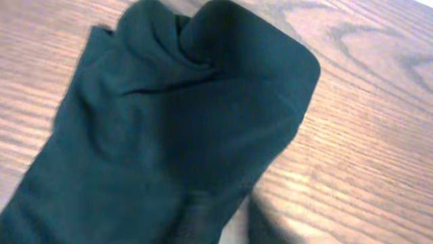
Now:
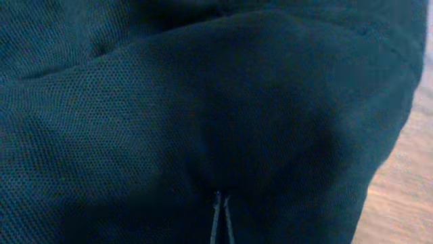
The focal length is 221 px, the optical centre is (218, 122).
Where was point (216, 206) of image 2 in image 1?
on the gripper
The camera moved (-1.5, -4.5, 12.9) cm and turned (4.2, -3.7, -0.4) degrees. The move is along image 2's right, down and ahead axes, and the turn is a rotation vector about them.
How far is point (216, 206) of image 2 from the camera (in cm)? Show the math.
Match in image 1: it moves with the camera, so can't triangulate
Depth by eye ~ 7.6 cm
